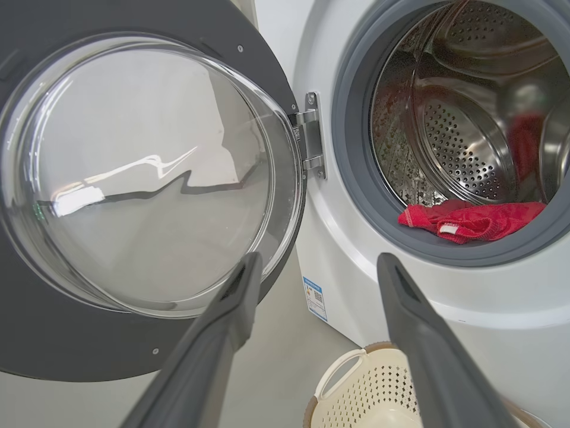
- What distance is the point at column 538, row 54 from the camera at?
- Around 48.5 cm
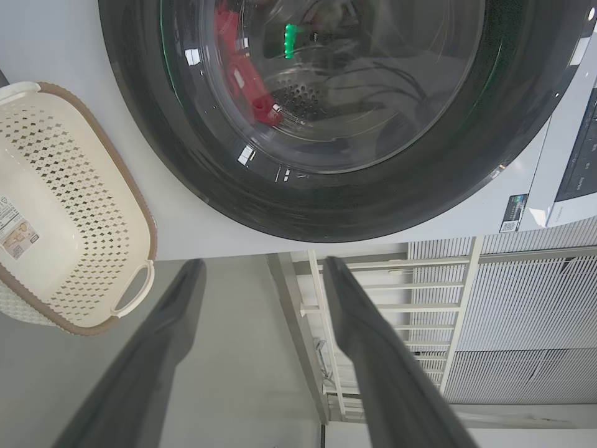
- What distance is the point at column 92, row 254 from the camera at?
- Around 50.0 cm
